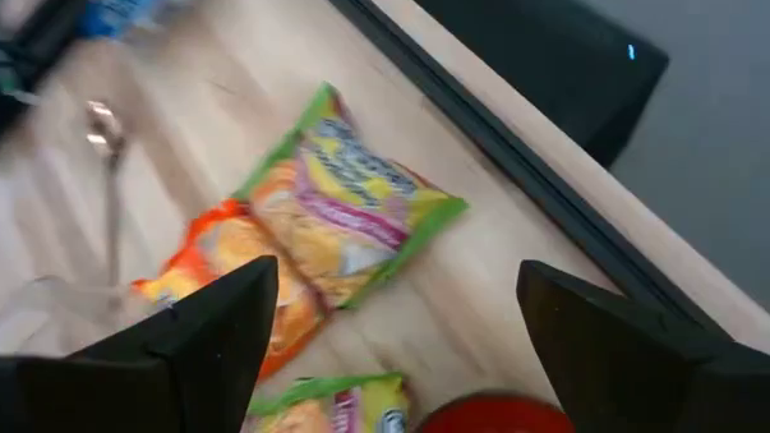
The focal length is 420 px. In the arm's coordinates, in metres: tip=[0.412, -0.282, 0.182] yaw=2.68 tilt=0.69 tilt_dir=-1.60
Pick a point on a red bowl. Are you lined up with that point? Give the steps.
Red bowl: pixel (484, 413)
Going straight down, the gripper lands at: (469, 299)
Error right in the picture ≈ 0.010 m
Error up in the picture ≈ -0.058 m
Picture right, in the arm's axes = (cos(yaw), sin(yaw)) = (cos(2.68), sin(2.68)) = (-0.895, 0.445)
Picture up, in the arm's axes = (-sin(yaw), cos(yaw)) = (-0.445, -0.895)
Move = error right · picture right + error up · picture up = 0.010 · (-0.895, 0.445) + (-0.058) · (-0.445, -0.895) = (0.017, 0.056) m
New position = tip + move = (0.412, -0.282) + (0.017, 0.056) = (0.429, -0.226) m
Length of the move = √(0.017² + 0.056²) = 0.059 m
Lined up (within 0.02 m)? 0.059 ≥ 0.02, so no
